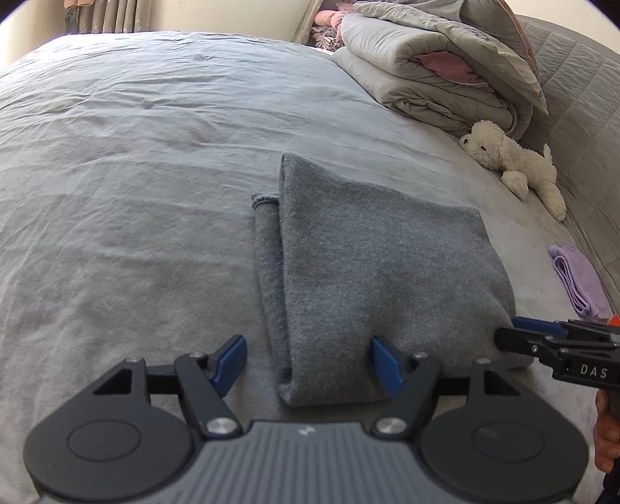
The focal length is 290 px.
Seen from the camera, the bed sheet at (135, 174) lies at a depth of twenty-two centimetres.
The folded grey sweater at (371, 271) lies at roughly eighteen centimetres from the camera.
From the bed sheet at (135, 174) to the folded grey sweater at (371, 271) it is twenty-two centimetres.
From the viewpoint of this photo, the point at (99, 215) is eighteen centimetres away.
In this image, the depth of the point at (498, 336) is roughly eighteen centimetres.
